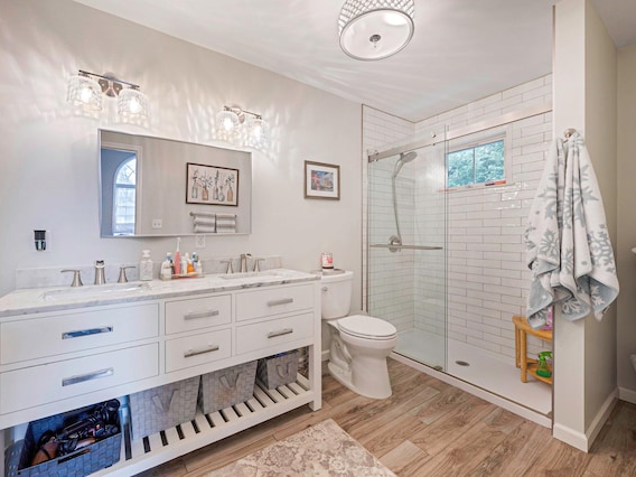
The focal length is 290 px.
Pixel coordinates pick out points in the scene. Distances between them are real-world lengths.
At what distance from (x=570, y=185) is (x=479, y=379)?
1599mm

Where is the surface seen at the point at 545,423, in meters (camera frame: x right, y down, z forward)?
(1.40, 1.14, 1.86)

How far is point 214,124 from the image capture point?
2.06 metres

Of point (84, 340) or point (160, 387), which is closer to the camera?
point (84, 340)

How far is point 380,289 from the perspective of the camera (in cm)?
302

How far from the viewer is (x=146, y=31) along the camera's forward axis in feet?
5.91

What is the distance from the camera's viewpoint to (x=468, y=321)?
9.87 feet

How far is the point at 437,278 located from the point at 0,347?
9.24 feet

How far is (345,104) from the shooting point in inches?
111

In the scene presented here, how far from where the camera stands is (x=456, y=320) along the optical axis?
122 inches

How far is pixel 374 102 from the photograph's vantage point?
9.59 feet

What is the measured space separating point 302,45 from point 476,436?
2.74 metres

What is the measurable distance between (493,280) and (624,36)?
6.42 feet

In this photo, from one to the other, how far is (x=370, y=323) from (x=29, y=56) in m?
2.68

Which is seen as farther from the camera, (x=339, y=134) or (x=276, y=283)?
(x=339, y=134)

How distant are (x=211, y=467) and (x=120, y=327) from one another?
88 cm

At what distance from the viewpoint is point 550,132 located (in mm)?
2473

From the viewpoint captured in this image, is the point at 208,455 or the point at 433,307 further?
the point at 433,307

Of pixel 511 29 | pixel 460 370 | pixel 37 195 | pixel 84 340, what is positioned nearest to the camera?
pixel 84 340

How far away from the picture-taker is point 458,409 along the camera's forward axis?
2.04 meters

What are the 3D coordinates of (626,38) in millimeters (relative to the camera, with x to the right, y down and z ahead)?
(2075, -1348, 2060)

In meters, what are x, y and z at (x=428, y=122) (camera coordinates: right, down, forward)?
(1.25, -1.32, 3.37)

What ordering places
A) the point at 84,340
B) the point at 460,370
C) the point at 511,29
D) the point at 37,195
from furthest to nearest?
the point at 460,370 → the point at 511,29 → the point at 37,195 → the point at 84,340
